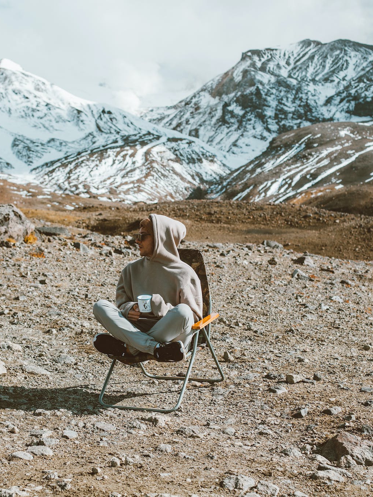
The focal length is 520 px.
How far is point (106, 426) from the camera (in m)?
5.41
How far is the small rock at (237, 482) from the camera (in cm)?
416.4
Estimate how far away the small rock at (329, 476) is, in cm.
433.2
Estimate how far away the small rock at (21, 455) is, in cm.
452.7
